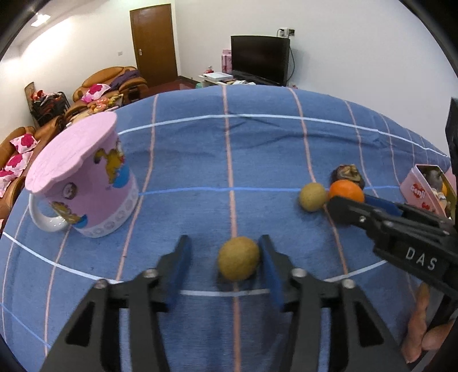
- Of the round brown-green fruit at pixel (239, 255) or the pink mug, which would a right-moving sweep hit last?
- The round brown-green fruit
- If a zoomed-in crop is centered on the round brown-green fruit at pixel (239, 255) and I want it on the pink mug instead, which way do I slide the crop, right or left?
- Left
